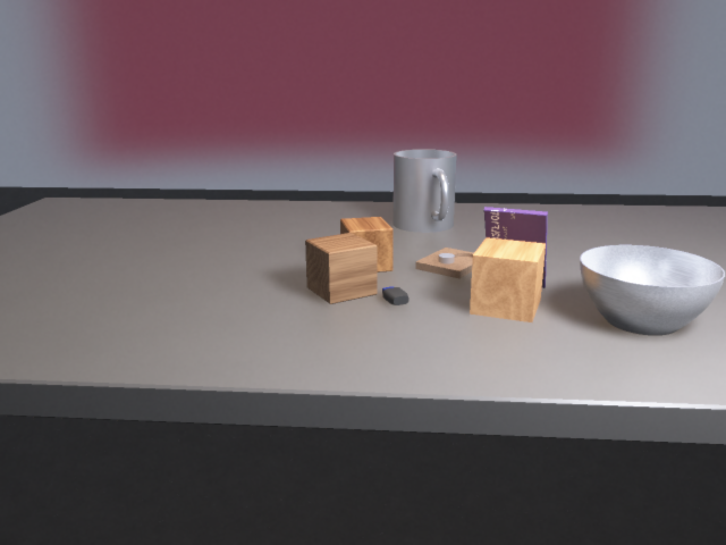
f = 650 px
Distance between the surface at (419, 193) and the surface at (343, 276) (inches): 10
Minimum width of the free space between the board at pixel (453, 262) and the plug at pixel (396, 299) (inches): 3
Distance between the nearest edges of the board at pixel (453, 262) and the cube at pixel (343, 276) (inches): 3
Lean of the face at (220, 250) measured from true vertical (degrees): 90
